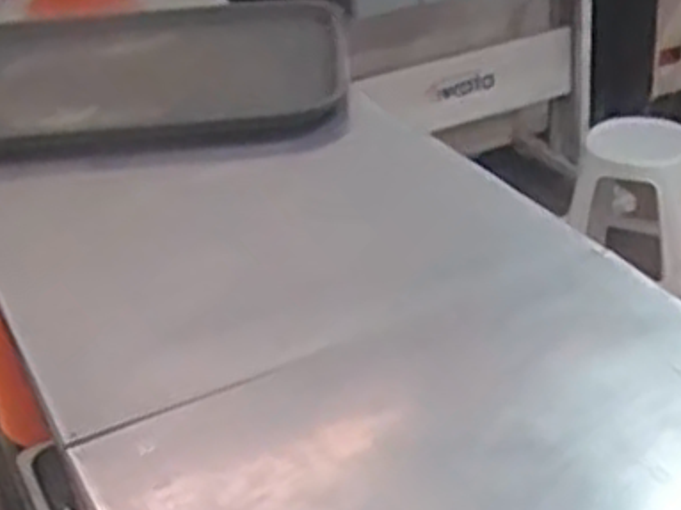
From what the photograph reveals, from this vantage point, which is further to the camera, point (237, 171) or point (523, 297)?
point (237, 171)

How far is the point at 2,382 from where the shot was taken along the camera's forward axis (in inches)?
58.41

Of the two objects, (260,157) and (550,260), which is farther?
(260,157)

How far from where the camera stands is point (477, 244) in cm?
88.0

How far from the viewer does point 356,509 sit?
0.63m

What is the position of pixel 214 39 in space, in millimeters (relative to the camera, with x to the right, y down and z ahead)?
(-145, -247, 1309)

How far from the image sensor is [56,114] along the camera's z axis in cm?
118.1

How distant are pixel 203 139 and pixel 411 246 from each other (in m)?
0.27

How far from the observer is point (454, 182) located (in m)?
0.95

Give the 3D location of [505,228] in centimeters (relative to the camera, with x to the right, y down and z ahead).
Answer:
(12.9, -2.1, 88.3)

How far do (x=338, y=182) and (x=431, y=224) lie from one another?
11.1cm

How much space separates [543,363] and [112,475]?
0.28 m

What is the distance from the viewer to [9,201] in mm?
1029

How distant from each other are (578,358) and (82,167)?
0.54 meters

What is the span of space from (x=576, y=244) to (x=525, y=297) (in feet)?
0.22

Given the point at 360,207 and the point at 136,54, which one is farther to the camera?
the point at 136,54

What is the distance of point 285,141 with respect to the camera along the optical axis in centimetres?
106.3

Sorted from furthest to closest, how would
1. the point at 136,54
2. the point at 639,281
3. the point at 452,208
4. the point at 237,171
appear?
the point at 136,54
the point at 237,171
the point at 452,208
the point at 639,281

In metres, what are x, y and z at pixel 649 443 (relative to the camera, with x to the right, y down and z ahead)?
(0.174, 0.106, 0.640)

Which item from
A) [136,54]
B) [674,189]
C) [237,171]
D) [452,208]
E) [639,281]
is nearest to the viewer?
[639,281]

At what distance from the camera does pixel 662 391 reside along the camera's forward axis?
2.226 ft

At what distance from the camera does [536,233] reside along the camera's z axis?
86.6 centimetres

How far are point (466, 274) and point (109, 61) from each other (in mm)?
602
